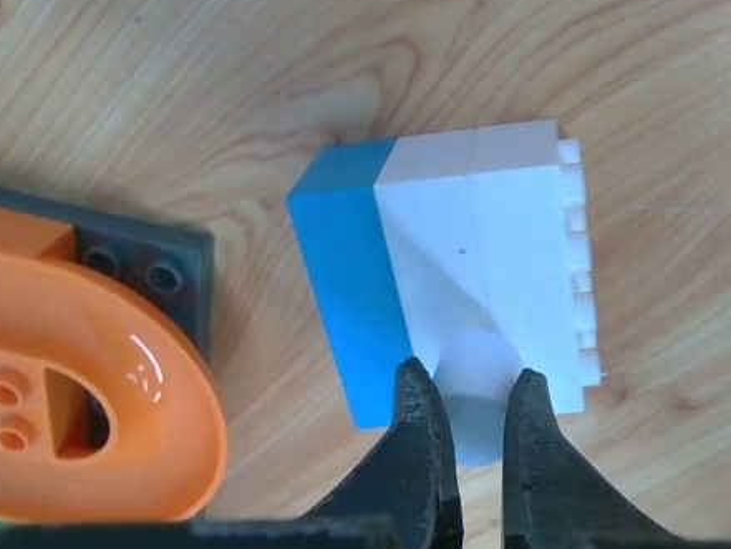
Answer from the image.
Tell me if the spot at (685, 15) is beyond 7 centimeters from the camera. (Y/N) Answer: Y
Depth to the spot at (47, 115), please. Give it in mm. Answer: 194 millimeters
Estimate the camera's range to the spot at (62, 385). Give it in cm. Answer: 20.3 centimeters
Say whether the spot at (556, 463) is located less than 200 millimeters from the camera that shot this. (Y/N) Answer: Y
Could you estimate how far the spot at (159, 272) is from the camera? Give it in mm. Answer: 200 millimeters
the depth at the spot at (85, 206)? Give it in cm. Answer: 20.5 centimeters
